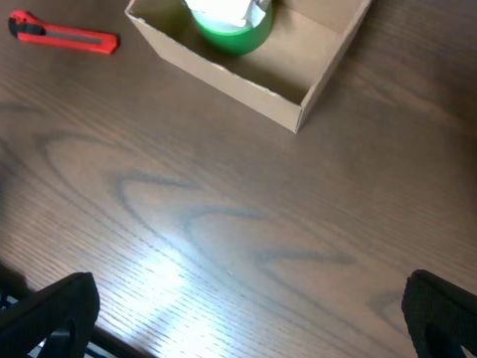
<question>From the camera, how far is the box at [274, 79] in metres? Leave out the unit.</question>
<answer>0.380</answer>
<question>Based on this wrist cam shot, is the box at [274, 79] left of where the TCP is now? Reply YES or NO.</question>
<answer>NO</answer>
